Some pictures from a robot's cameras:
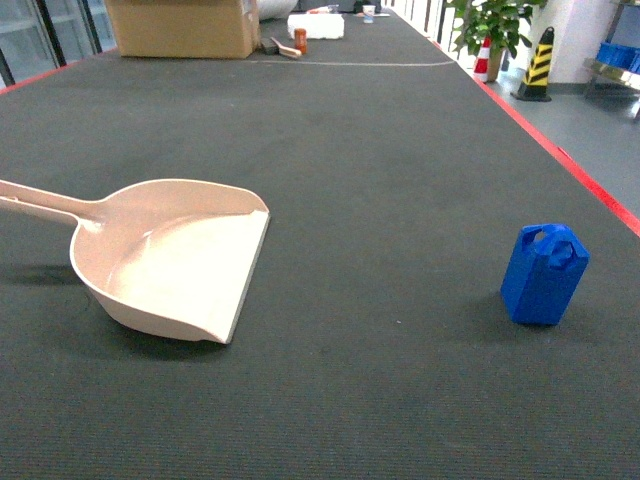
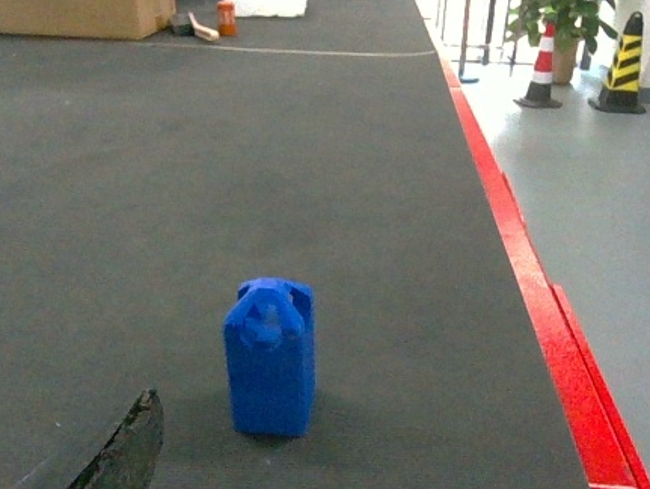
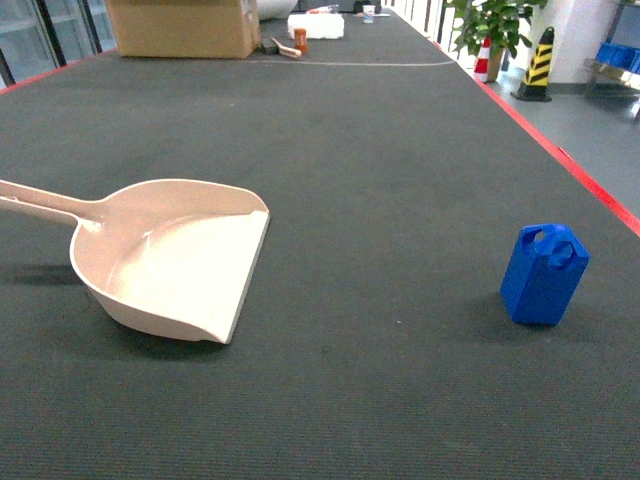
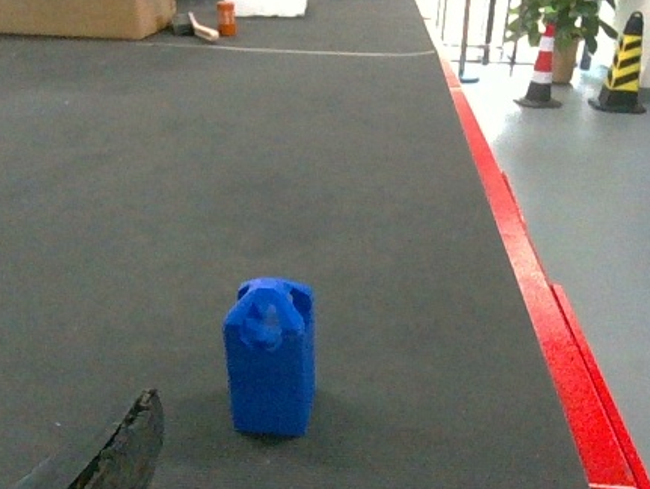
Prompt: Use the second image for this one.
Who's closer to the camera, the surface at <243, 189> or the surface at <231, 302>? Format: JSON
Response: {"result": "surface at <231, 302>"}

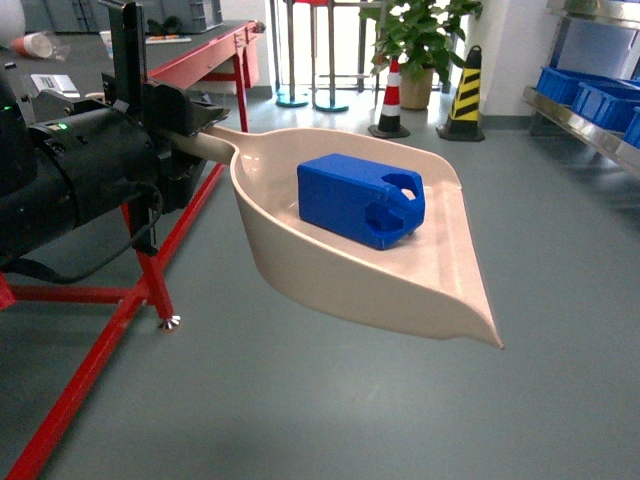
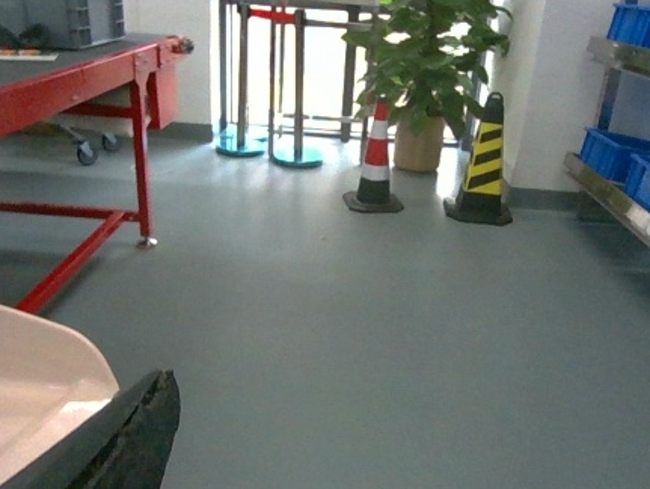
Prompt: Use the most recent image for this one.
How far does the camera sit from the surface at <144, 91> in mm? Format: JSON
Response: {"result_mm": 2305}

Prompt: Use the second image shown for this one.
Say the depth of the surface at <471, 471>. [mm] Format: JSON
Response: {"result_mm": 344}

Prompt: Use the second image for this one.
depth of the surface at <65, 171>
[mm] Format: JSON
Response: {"result_mm": 767}

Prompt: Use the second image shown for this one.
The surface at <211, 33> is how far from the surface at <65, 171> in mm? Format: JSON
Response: {"result_mm": 805}

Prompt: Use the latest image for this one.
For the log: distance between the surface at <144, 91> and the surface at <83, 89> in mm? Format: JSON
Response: {"result_mm": 494}

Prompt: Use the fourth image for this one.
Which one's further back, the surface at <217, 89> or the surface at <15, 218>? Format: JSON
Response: {"result": "surface at <217, 89>"}

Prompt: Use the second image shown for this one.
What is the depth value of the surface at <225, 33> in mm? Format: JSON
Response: {"result_mm": 1558}

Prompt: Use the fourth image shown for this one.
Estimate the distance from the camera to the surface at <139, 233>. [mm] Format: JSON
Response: {"result_mm": 617}

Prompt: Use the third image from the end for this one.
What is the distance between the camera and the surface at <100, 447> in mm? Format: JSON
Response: {"result_mm": 83}

